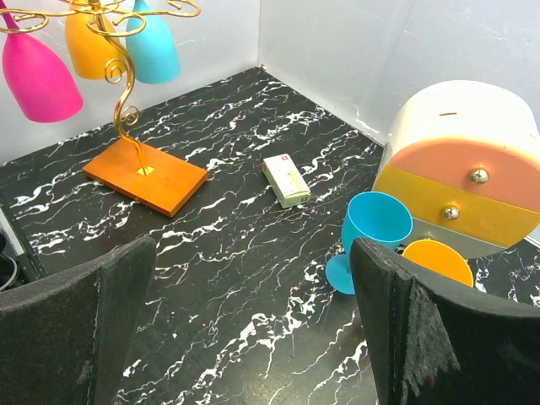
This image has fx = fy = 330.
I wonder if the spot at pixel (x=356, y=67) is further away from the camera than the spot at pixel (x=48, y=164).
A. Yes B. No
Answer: A.
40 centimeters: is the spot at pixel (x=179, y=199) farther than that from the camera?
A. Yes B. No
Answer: A.
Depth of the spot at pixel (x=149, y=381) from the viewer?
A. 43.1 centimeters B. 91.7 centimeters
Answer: A.
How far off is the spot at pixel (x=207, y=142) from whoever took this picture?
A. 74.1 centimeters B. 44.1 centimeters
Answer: A.
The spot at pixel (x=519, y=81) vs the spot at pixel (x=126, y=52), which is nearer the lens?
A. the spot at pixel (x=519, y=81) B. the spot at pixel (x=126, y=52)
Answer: B.
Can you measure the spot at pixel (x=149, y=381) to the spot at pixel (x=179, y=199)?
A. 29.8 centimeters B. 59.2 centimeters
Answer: A.
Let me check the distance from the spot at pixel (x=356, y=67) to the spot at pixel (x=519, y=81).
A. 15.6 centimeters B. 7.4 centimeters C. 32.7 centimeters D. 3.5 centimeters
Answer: C.
